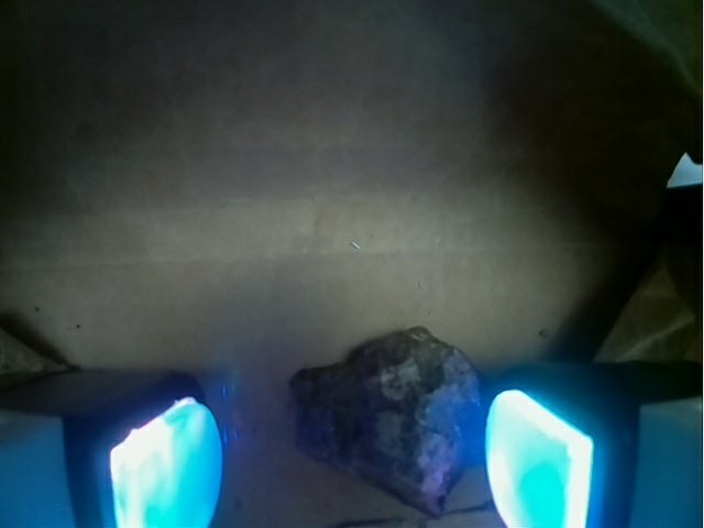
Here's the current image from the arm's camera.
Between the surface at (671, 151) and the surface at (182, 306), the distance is 12 cm.
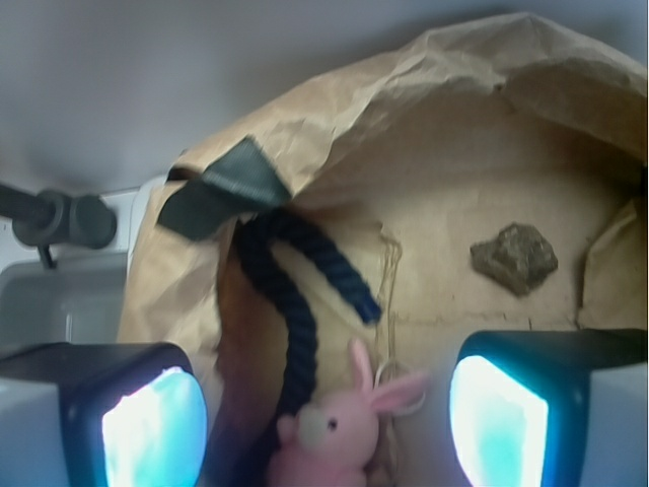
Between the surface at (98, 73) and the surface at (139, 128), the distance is 4 cm.
